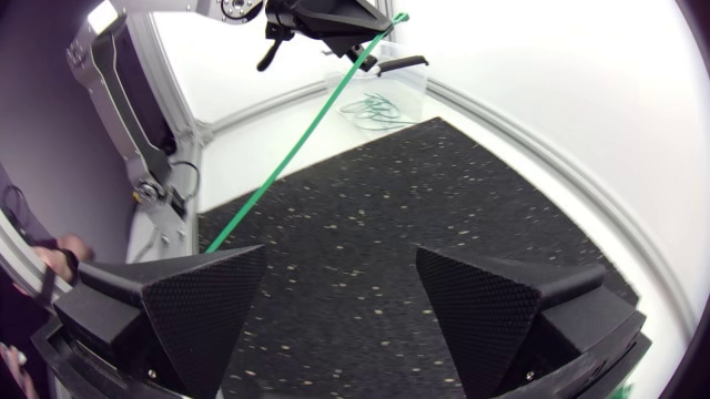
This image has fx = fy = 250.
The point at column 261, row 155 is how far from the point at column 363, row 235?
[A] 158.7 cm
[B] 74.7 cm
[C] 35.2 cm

C

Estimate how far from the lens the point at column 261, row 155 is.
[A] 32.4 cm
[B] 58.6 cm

B

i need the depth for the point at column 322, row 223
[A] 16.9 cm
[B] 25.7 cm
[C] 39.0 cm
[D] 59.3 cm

C

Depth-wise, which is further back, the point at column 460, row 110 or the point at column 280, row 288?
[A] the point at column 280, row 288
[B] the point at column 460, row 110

B

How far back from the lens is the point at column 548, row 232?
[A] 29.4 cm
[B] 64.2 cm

A

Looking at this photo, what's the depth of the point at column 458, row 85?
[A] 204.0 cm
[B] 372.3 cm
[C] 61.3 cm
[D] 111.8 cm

C

